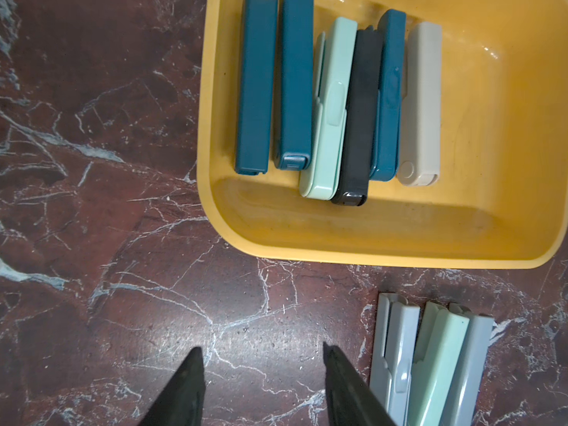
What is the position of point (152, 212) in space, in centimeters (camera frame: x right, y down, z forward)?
(-11.4, 0.0, 21.6)

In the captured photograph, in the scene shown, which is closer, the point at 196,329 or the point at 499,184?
the point at 196,329

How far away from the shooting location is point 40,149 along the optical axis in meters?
0.187

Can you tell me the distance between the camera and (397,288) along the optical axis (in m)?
0.303

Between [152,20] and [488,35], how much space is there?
351 mm

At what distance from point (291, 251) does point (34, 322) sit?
210 millimetres

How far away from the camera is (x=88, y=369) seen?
0.204 meters

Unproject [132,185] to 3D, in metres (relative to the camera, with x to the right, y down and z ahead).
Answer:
(-0.129, -0.022, 0.210)

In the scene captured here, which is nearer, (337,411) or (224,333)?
(337,411)

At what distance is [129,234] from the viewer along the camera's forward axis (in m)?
0.210

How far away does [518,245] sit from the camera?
0.286 meters

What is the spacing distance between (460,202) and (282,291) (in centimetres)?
23.6

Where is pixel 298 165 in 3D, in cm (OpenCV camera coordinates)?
(1.1, -3.9, 22.7)

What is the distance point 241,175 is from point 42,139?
0.520 ft

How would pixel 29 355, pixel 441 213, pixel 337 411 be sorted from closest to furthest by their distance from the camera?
pixel 337 411
pixel 29 355
pixel 441 213

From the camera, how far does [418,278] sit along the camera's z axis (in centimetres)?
31.2

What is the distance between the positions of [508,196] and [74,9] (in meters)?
0.458

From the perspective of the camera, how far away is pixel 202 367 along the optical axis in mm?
87

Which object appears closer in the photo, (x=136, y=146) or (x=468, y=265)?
(x=136, y=146)

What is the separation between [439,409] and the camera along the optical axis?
286 mm

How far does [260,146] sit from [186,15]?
0.129m

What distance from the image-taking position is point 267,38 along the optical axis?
207 mm

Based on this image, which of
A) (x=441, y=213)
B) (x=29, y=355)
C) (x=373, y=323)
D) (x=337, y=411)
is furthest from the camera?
(x=441, y=213)
